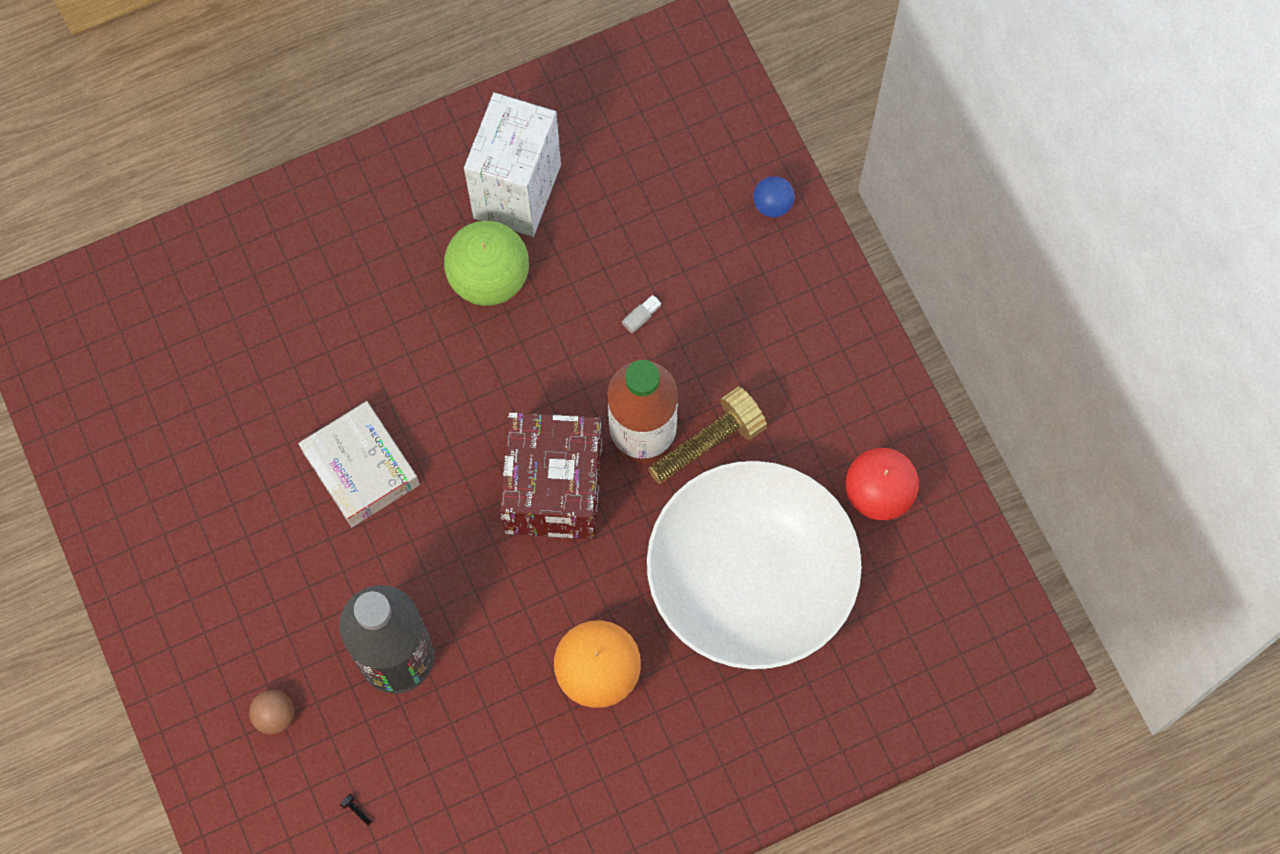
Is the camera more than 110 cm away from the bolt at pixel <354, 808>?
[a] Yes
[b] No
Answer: a
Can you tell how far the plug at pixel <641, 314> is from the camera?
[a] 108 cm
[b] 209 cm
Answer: b
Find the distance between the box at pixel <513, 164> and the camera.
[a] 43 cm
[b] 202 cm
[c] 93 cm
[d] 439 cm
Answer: b
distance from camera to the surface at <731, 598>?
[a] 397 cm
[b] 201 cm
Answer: b
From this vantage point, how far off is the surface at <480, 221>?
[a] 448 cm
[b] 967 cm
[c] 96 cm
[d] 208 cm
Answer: d
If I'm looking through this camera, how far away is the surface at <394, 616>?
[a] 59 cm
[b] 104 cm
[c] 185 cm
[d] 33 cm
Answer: c
